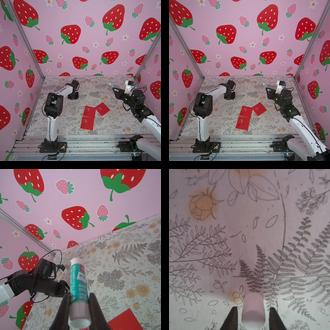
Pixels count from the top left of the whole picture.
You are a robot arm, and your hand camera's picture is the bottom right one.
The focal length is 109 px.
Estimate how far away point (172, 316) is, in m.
0.109
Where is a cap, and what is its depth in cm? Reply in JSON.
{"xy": [252, 314], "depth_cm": 8.6}
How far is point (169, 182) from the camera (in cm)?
7.8
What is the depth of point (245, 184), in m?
0.079
